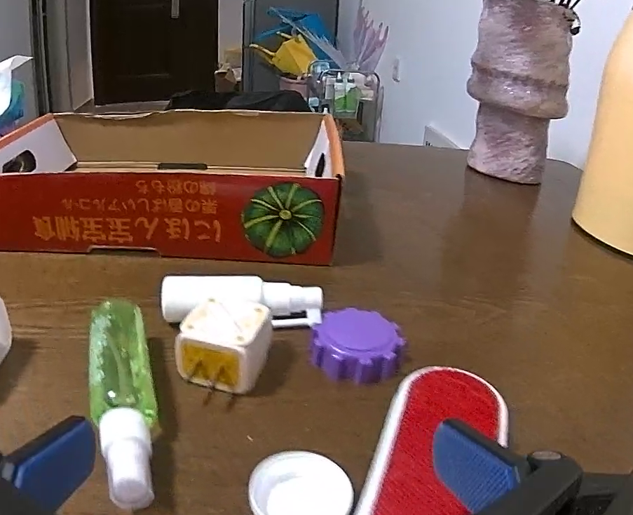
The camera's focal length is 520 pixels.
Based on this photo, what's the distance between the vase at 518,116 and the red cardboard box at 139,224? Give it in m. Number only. 0.474
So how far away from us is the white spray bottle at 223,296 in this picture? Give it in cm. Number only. 30.2
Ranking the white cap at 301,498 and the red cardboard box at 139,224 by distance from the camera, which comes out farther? red cardboard box
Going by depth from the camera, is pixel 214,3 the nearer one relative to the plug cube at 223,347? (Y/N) N.
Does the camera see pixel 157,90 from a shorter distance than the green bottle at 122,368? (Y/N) N.
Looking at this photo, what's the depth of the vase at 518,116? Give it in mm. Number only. 605
